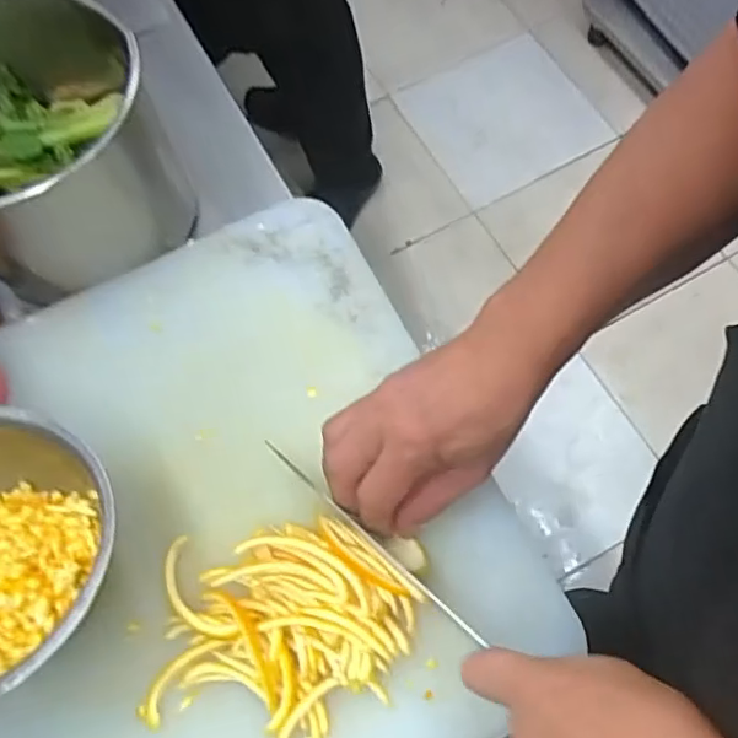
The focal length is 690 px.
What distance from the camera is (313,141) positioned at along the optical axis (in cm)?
158.1

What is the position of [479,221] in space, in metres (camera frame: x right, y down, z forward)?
(0.267, -0.326, 1.648)

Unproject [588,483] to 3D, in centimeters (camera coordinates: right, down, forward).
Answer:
(43.4, 22.5, 128.3)

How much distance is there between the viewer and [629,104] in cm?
181.8

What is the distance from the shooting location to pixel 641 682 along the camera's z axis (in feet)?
0.83

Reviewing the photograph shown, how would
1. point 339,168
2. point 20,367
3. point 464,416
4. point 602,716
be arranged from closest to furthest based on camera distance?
point 602,716 < point 464,416 < point 20,367 < point 339,168

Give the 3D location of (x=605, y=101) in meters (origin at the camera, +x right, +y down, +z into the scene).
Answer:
(0.619, -0.669, 1.830)

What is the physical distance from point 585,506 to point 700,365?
14.25 inches

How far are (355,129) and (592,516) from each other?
0.94 metres

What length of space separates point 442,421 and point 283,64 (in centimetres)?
130.6

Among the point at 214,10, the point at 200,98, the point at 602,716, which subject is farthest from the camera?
the point at 214,10

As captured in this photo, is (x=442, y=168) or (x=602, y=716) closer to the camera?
(x=602, y=716)

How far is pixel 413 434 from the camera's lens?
353 millimetres

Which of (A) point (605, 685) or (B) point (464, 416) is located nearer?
(A) point (605, 685)

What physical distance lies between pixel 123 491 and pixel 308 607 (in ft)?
0.51

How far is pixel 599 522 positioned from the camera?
4.056ft

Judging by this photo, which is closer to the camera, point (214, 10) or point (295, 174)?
point (214, 10)

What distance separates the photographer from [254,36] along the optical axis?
4.760 feet

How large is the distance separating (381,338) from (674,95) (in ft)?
0.73

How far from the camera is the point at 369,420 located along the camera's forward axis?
369 mm

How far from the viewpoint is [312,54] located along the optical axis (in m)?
1.51

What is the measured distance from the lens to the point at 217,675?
386mm

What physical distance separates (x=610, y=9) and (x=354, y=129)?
77.4cm
